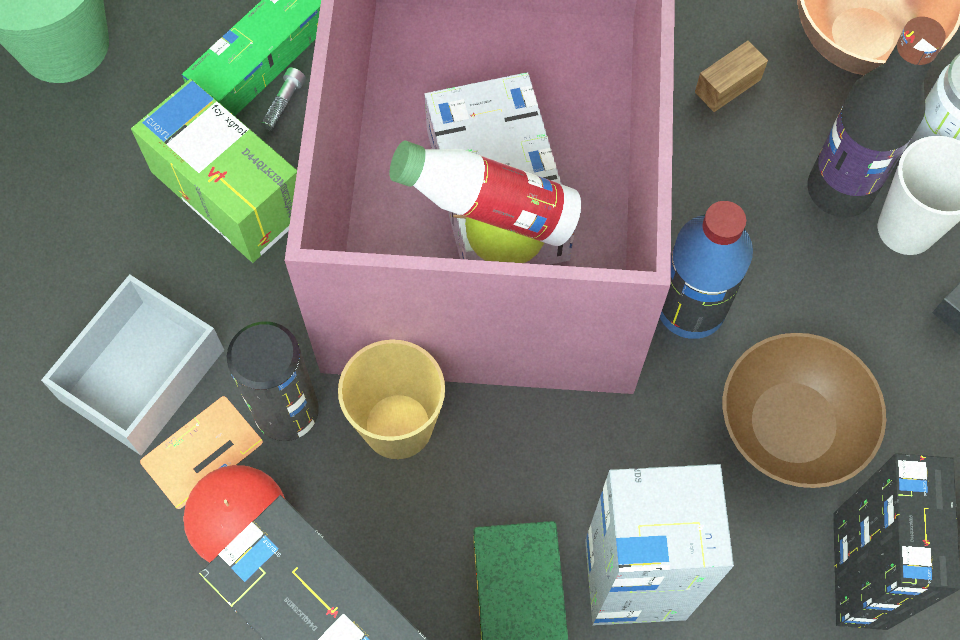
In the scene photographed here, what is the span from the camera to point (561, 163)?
45.47 inches

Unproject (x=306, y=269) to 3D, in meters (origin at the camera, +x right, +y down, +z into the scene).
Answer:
(-0.119, -0.035, 0.890)

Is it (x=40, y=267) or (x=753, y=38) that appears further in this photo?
(x=753, y=38)

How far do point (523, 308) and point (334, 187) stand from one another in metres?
0.20

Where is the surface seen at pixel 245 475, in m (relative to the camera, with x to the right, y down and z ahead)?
(-0.177, 0.117, 0.982)

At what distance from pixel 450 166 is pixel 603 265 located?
0.24 metres

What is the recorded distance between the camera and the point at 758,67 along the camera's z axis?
1.16 metres

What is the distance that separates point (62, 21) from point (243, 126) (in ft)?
0.58

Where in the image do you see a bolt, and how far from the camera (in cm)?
(283, 96), 116.7 cm

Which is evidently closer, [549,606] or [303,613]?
[303,613]

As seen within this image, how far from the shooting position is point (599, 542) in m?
0.92

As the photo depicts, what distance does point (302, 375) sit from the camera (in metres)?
0.97

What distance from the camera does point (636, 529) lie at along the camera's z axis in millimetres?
826

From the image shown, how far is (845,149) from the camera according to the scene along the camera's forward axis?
105.3 centimetres

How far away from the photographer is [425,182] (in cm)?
91.7

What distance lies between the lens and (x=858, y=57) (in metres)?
1.13

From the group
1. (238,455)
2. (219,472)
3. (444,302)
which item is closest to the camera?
(444,302)

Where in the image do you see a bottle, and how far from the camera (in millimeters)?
(707, 270), 983 millimeters

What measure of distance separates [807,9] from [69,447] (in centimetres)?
75.6
